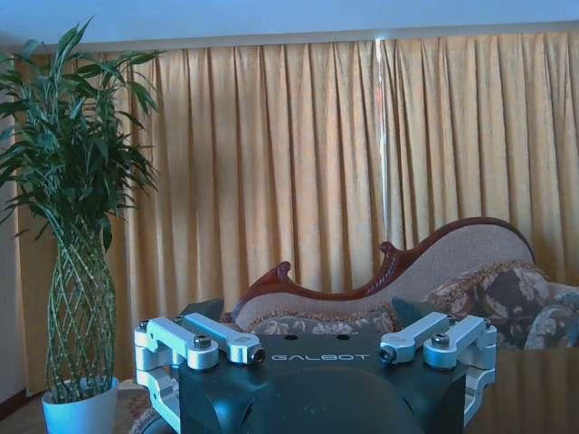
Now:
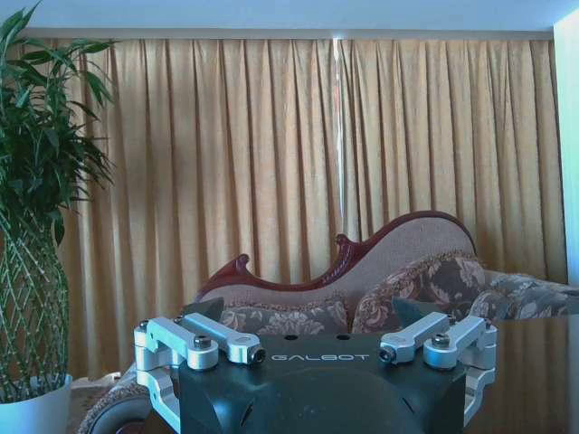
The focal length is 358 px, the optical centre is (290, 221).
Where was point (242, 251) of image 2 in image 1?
[283, 259]
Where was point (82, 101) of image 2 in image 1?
[129, 111]
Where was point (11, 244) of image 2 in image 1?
[64, 250]
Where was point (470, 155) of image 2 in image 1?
[525, 156]
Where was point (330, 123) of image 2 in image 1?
[373, 126]
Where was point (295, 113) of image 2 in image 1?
[336, 117]
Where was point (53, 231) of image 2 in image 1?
[102, 238]
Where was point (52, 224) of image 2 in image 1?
[101, 231]
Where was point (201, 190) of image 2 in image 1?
[241, 196]
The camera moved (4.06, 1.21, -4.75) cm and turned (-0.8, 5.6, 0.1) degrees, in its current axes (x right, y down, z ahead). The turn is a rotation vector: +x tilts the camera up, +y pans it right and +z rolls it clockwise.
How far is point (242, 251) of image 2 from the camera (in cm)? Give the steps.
In image 1: (283, 259)
Lens distortion: small
With the camera's turn undone = (283, 259) rotated by (0.8, -5.6, -0.1) degrees = (248, 254)
Disparity in x = 248 - 242 = 6 px, too small to triangulate
Depth by eye: about 249.5 cm
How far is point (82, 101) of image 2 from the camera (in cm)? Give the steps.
In image 1: (129, 111)
Lens distortion: small
With the camera's turn undone = (129, 111) rotated by (0.8, -5.6, -0.1) degrees = (84, 100)
Disparity in x = 84 - 82 = 2 px, too small to triangulate
Depth by eye: about 233.0 cm
